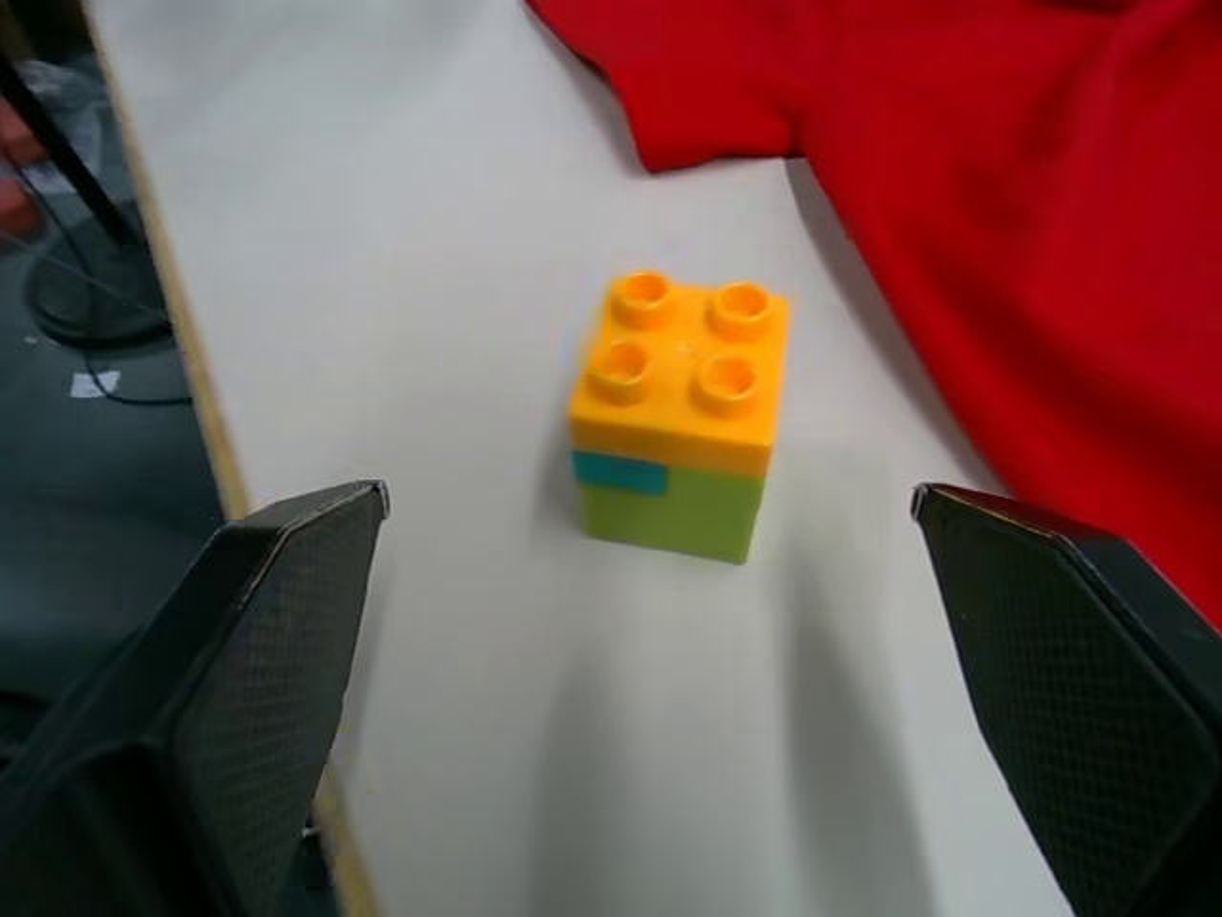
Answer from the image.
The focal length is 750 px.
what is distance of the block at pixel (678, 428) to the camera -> 0.110 meters
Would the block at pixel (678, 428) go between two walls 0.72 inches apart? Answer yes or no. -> no
